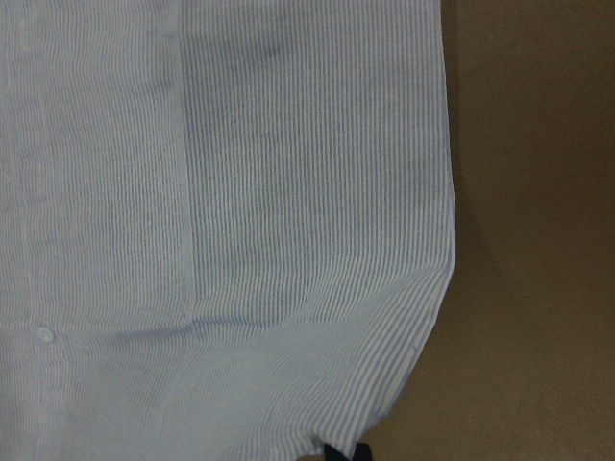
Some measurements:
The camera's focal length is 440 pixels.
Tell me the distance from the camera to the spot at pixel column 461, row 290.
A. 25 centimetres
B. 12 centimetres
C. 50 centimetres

A

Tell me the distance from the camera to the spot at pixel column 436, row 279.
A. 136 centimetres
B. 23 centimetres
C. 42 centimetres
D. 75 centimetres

B

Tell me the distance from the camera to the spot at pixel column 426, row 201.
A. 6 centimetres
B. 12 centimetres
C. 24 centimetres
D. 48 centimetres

C

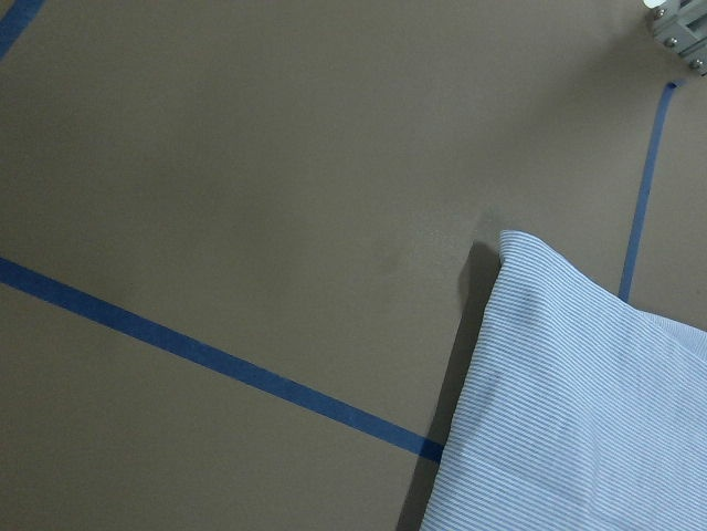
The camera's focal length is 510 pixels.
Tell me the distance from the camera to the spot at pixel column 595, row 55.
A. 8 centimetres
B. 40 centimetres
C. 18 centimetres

B

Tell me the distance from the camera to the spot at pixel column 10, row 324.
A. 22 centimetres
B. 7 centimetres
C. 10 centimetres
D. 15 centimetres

A

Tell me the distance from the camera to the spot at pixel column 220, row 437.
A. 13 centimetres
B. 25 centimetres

B

